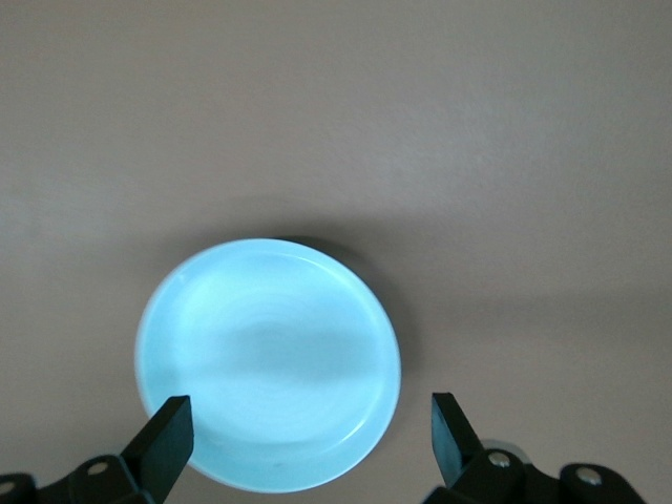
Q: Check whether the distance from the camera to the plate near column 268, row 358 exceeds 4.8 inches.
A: yes
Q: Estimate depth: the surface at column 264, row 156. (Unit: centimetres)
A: 28.5 centimetres
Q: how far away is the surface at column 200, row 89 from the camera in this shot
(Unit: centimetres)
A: 28.2 centimetres
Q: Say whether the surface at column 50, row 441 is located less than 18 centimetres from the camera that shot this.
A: no
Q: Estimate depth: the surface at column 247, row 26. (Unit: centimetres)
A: 27.4 centimetres
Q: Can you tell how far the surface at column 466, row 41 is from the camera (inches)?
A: 10.5 inches
